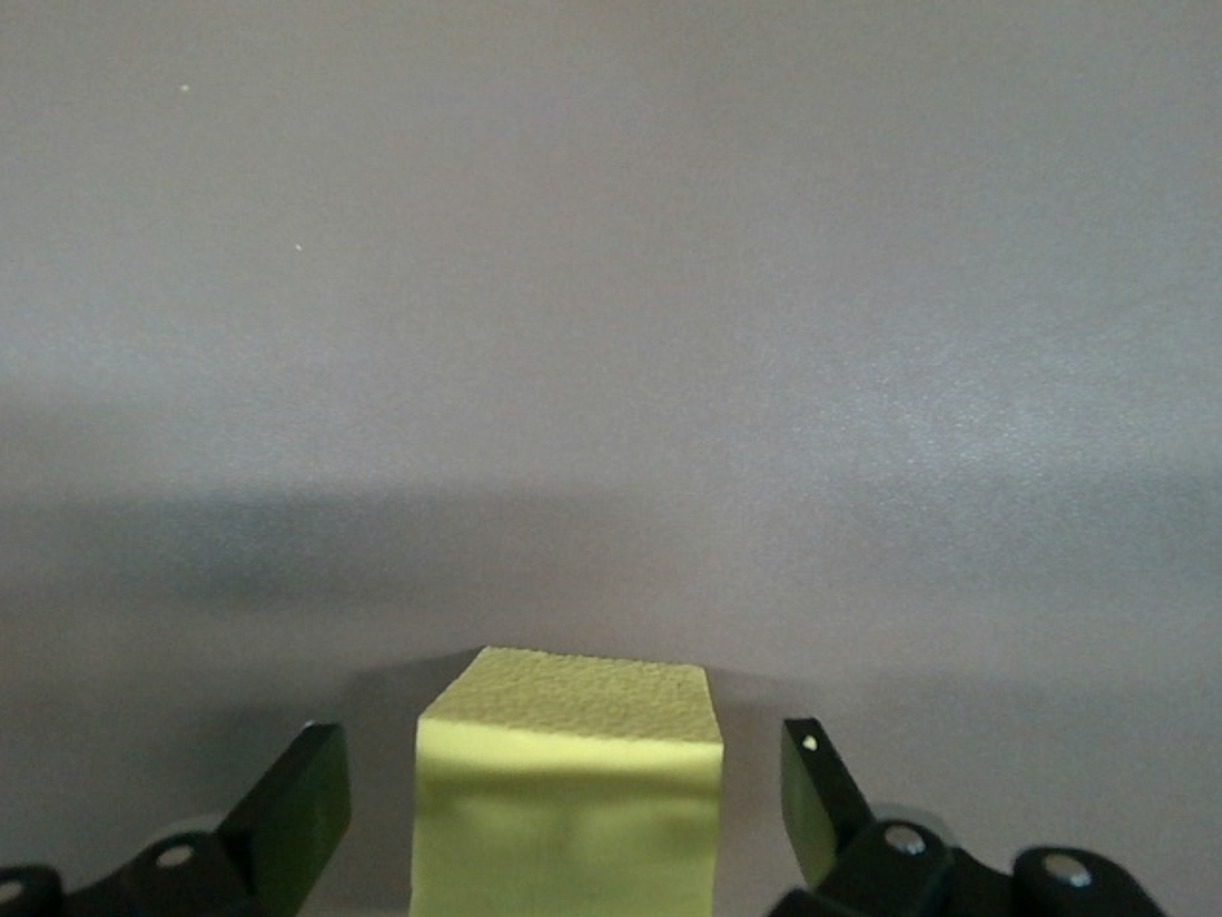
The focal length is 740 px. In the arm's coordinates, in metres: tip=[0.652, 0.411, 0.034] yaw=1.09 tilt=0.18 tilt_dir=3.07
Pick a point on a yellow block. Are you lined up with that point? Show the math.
Yellow block: pixel (569, 768)
Going straight down, the gripper lands at: (566, 730)
Error right in the picture ≈ 0.003 m
Error up in the picture ≈ -0.002 m
Picture right, in the arm's axes = (cos(yaw), sin(yaw)) = (cos(1.09), sin(1.09)) = (0.462, 0.887)
Picture up, in the arm's axes = (-sin(yaw), cos(yaw)) = (-0.887, 0.462)
Move = error right × picture right + error up × picture up = 0.003 × (0.462, 0.887) + (-0.002) × (-0.887, 0.462) = (0.003, 0.002) m
New position = tip + move = (0.652, 0.411) + (0.003, 0.002) = (0.655, 0.413) m
Length of the move = √(0.003² + 0.002²) = 0.004 m
Lined up (within 0.02 m)? 0.004 < 0.02, so yes
